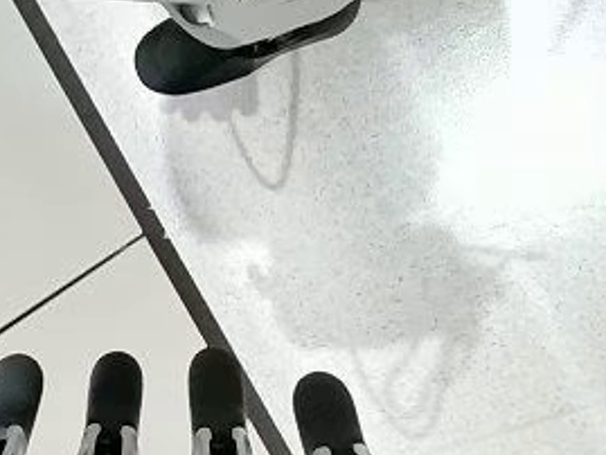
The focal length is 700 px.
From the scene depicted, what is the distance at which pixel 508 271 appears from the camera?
1.953ft

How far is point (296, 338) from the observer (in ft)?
2.032

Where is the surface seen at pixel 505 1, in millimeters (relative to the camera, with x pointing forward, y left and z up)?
(557, -136, 160)

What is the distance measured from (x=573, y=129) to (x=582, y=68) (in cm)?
4.2

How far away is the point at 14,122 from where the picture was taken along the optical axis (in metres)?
0.422

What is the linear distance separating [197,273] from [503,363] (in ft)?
0.820

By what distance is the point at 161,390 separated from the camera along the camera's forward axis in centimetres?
44.5

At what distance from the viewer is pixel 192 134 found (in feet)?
1.941

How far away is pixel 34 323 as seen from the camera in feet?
1.164

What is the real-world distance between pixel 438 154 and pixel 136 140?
0.241 metres

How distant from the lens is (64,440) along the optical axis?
339 millimetres

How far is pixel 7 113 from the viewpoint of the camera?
0.418 m

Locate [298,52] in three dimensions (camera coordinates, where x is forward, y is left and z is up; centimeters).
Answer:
(57.3, 0.6, 13.7)

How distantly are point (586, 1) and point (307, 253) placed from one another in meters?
0.258

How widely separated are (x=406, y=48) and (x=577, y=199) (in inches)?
6.46

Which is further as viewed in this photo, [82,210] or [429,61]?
[429,61]

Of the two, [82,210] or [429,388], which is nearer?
[82,210]

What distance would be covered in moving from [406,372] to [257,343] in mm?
121

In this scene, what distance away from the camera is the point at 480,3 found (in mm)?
558

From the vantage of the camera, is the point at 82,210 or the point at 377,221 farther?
the point at 377,221

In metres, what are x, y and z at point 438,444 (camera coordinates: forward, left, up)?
(0.630, -0.105, -0.180)
